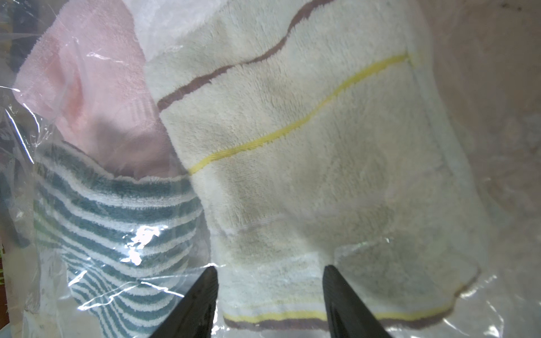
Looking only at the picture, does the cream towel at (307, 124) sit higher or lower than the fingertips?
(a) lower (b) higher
(b)
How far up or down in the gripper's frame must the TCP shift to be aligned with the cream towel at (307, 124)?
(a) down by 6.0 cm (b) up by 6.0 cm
(b)
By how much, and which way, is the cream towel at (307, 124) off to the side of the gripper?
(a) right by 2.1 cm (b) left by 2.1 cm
(a)
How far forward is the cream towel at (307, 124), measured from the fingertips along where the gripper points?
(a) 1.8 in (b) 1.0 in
(a)
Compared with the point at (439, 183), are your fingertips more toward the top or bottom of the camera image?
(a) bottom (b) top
(a)
